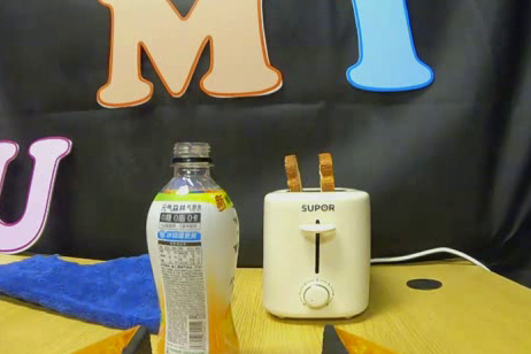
Do you know how wide the white toaster is (cm)? Round it. Write numbers in words.
Answer: Twelve centimetres
Give me the direct distance from the white toaster seen at 317,221 to the blue cloth seen at 102,293. Give it in cm. Round it. Write numbers in words.
Answer: Twenty-nine centimetres
